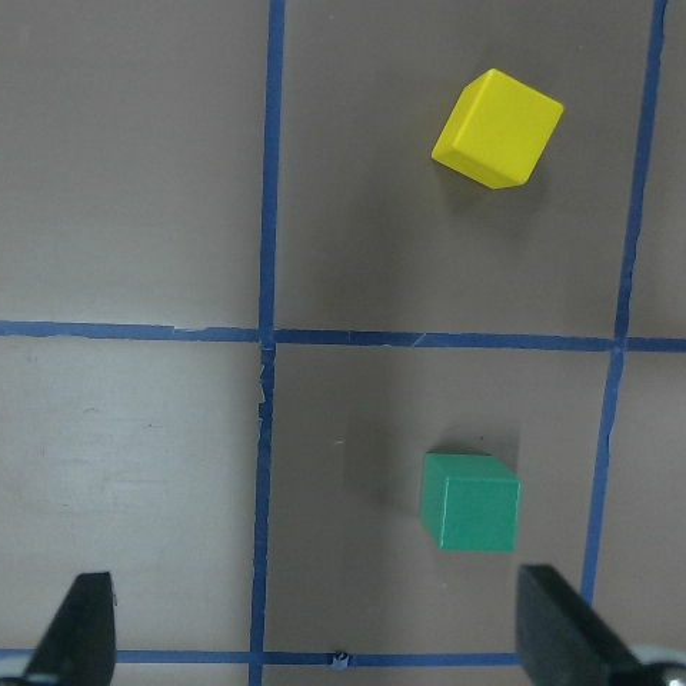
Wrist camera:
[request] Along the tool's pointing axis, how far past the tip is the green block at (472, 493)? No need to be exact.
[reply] 25 cm.
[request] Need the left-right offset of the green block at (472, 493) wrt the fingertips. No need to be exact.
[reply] 12 cm to the right.
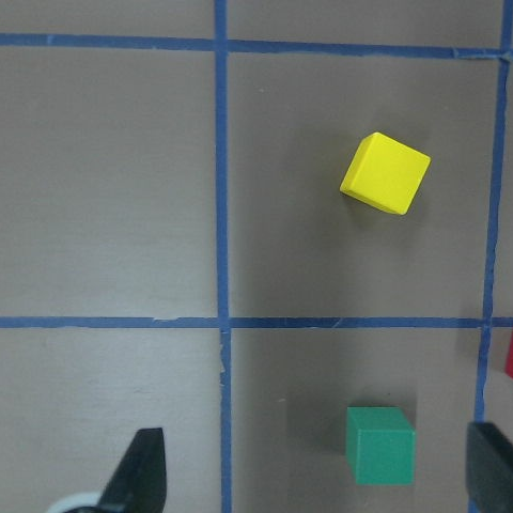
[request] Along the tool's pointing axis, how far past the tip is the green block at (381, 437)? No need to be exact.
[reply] 25 cm.
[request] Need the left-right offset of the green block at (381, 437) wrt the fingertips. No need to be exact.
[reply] 8 cm to the right.
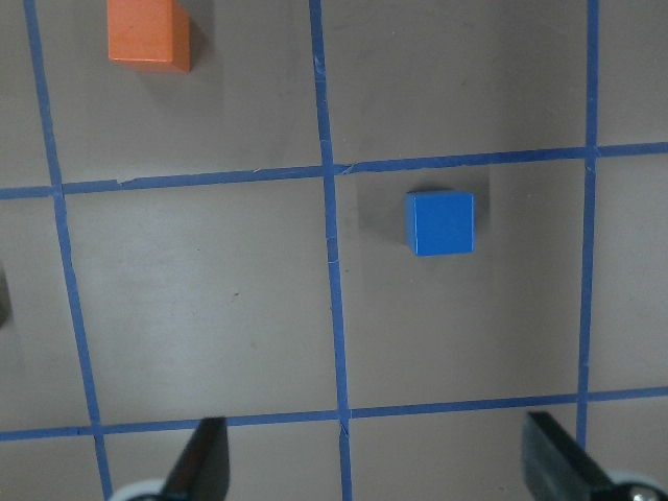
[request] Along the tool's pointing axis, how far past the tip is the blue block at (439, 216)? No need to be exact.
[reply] 24 cm.
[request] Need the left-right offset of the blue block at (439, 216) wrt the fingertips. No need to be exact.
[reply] 7 cm to the right.
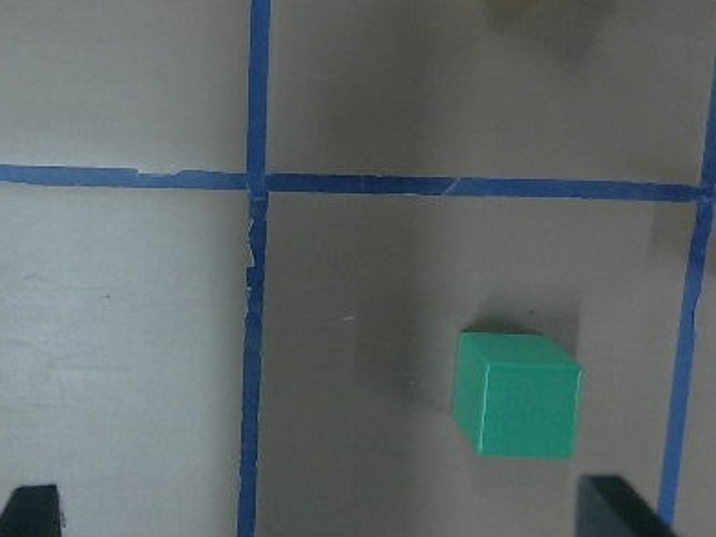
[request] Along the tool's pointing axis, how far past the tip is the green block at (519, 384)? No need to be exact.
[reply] 25 cm.
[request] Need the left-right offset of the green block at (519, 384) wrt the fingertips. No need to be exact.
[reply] 12 cm to the right.
